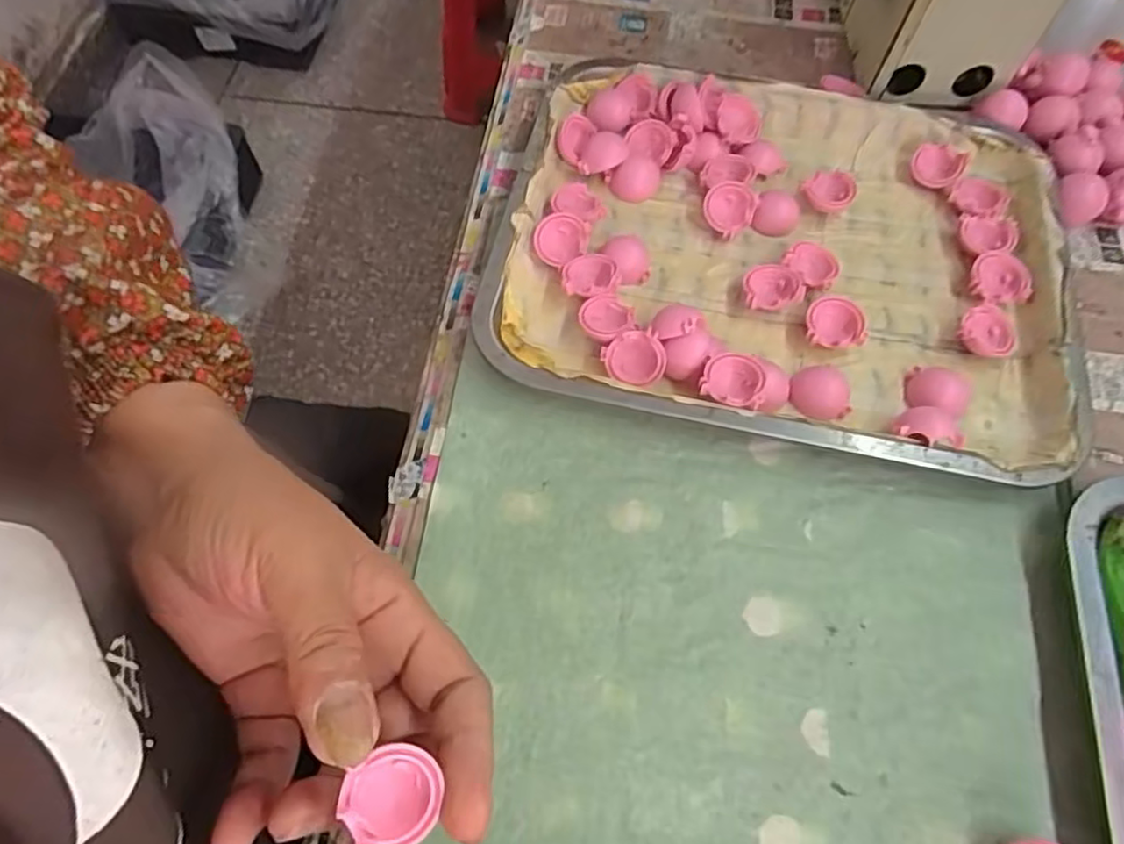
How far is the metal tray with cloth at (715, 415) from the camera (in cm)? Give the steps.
Endpoints: (487, 239), (1082, 356)
Real span ≈ 33.4 cm
Span in pixels = √((1082 − 487)² + (356 − 239)²) = 606 px
Focal length ≈ 670 px
Depth = focal length × real span / span in pixels = 670 × 33.4 / 606 = 36.9 cm
